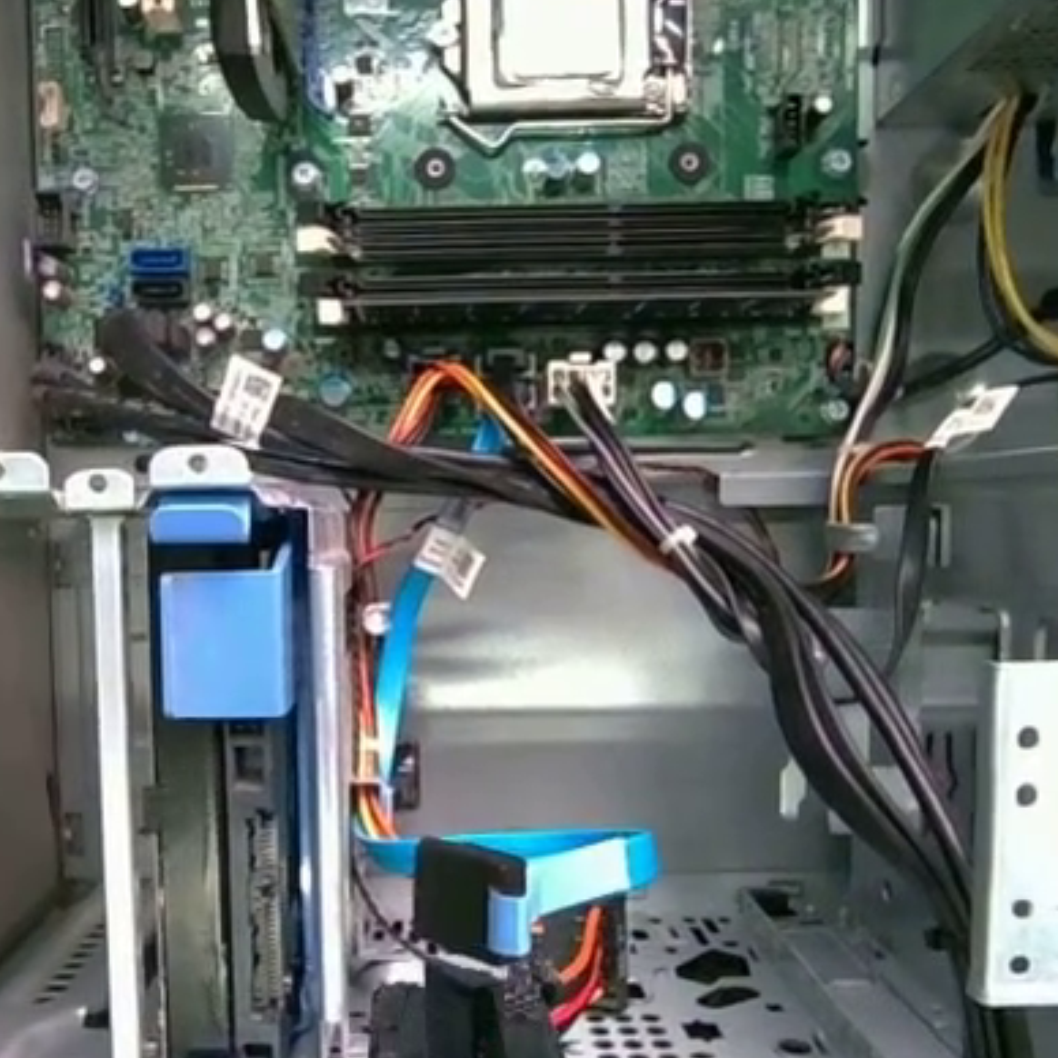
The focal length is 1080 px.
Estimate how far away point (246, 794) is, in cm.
19.8
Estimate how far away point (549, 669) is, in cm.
34.7
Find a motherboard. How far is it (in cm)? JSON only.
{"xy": [350, 159], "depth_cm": 31.9}
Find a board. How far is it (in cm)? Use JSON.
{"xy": [151, 151], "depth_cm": 32.0}
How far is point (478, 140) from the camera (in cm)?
31.5
